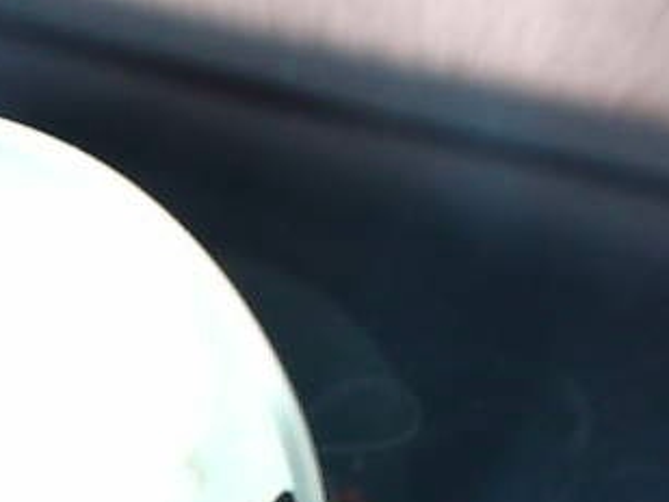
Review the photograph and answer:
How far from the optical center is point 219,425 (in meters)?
0.161

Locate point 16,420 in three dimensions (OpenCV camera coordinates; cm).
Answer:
(-5.6, 3.0, 17.1)

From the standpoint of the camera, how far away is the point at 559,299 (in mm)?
171

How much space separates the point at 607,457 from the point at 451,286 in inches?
1.55

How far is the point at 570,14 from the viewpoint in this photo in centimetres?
18.0

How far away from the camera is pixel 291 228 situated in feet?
0.592

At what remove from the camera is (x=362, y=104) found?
0.593 ft

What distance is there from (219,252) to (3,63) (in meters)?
0.059

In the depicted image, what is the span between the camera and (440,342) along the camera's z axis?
0.173 m

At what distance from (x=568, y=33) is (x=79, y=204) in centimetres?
9.5

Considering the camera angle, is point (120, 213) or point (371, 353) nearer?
point (120, 213)

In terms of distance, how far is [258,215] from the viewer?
181 mm

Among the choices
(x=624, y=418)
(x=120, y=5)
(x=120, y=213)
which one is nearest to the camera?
(x=120, y=213)

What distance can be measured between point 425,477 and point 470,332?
0.027 meters

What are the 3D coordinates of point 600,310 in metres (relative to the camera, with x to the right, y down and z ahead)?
(0.046, 0.010, 0.170)

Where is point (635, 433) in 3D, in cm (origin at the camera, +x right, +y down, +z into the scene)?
(5.1, 3.1, 16.7)

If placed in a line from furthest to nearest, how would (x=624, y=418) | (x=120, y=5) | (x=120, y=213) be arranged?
(x=120, y=5)
(x=624, y=418)
(x=120, y=213)

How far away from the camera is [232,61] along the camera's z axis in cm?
18.6

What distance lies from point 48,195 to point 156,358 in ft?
0.127

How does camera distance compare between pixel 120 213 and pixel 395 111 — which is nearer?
pixel 120 213

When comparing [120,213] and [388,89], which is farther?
[388,89]

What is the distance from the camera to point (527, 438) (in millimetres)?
169

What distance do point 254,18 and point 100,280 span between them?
0.063 metres
